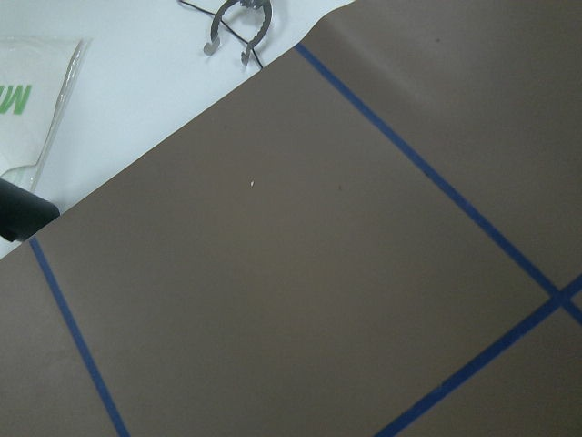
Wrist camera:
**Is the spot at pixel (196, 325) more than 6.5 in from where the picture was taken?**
yes

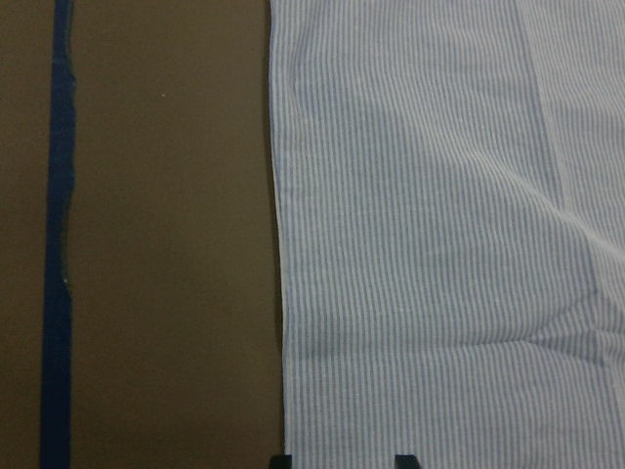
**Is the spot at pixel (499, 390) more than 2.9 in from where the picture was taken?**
yes

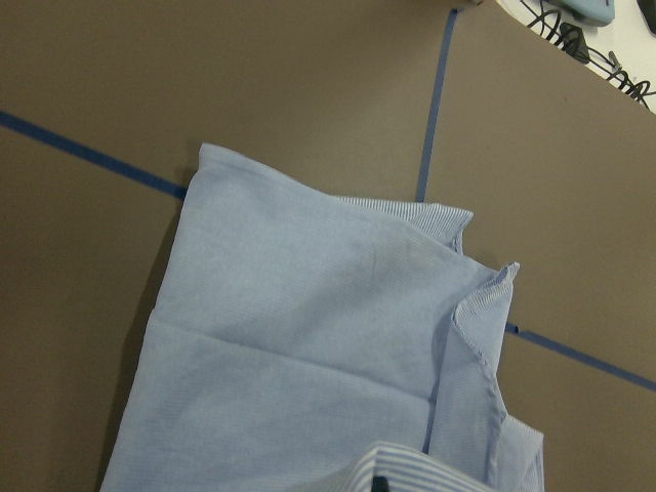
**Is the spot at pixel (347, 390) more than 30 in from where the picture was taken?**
no

